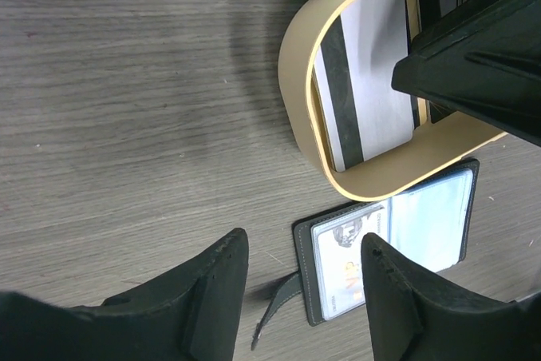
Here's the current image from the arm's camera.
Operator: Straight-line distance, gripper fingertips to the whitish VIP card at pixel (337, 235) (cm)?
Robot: roughly 9.0 centimeters
